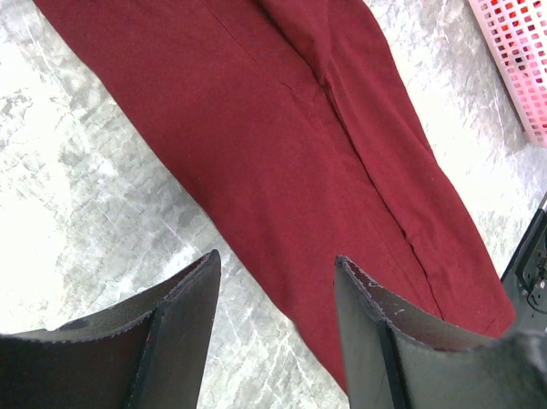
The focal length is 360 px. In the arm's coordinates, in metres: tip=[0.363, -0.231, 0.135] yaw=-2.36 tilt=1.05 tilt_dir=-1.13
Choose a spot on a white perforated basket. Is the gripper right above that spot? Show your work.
White perforated basket: pixel (529, 34)
Spot straight below the gripper: (197, 255)
Gap right in the picture ~ 0.341 m
Gap up in the picture ~ 0.246 m
Picture right, in the arm's axes = (cos(yaw), sin(yaw)) = (cos(-2.36), sin(-2.36)) = (-0.710, -0.704)
Picture up, in the arm's axes = (-sin(yaw), cos(yaw)) = (0.704, -0.710)
Move = gap right * picture right + gap up * picture up = 0.341 * (-0.710, -0.704) + 0.246 * (0.704, -0.710) = (-0.069, -0.415) m
New position = tip + move = (0.363, -0.231) + (-0.069, -0.415) = (0.294, -0.646) m
Length of the move = sqrt((-0.069)**2 + (-0.415)**2) = 0.421 m
Lined up (within 0.02 m)? 0.421 >= 0.02, so no
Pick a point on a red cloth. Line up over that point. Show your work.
Red cloth: pixel (271, 104)
Spot straight below the gripper: (197, 255)
Gap right in the picture ~ 0.054 m
Gap up in the picture ~ 0.121 m
Picture right, in the arm's axes = (cos(yaw), sin(yaw)) = (cos(-2.36), sin(-2.36)) = (-0.710, -0.704)
Picture up, in the arm's axes = (-sin(yaw), cos(yaw)) = (0.704, -0.710)
Move = gap right * picture right + gap up * picture up = 0.054 * (-0.710, -0.704) + 0.121 * (0.704, -0.710) = (0.047, -0.124) m
New position = tip + move = (0.363, -0.231) + (0.047, -0.124) = (0.410, -0.355) m
Length of the move = sqrt(0.047**2 + (-0.124)**2) = 0.133 m
Lined up to begin with (within 0.02 m)? 0.133 >= 0.02, so no
